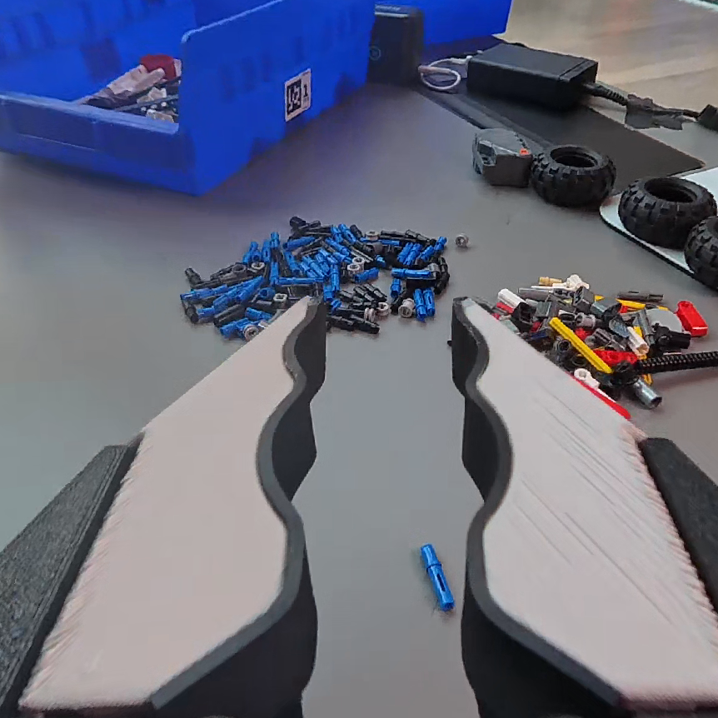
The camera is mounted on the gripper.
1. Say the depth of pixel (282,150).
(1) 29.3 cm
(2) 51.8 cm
(2) 51.8 cm
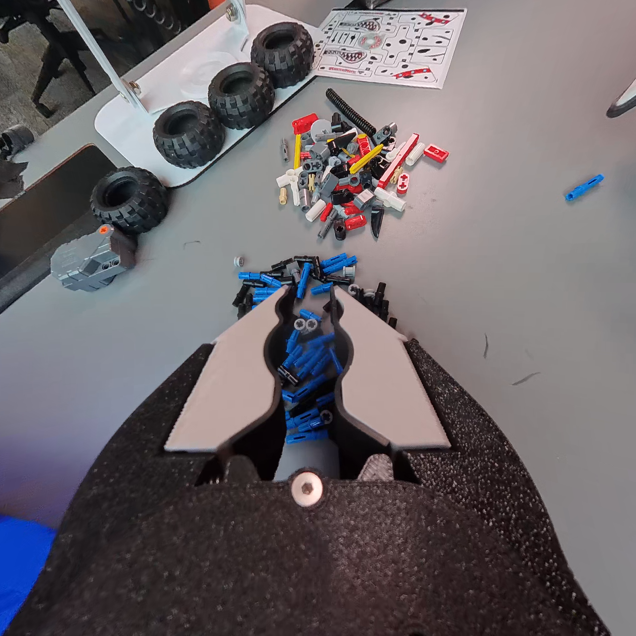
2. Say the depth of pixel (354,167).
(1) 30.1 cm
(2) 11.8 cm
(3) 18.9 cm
(3) 18.9 cm
